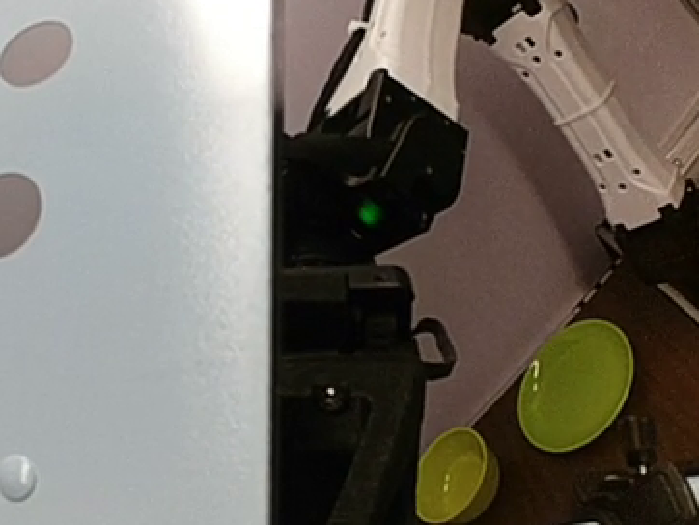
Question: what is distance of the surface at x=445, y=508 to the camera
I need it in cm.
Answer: 70.2 cm

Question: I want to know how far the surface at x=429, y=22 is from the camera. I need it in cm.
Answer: 35.4 cm

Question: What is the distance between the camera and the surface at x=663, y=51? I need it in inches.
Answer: 26.6 in

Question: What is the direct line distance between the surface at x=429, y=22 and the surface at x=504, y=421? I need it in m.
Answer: 0.521 m

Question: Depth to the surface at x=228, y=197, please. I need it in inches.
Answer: 4.5 in

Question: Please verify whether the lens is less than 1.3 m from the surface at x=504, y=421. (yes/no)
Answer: yes

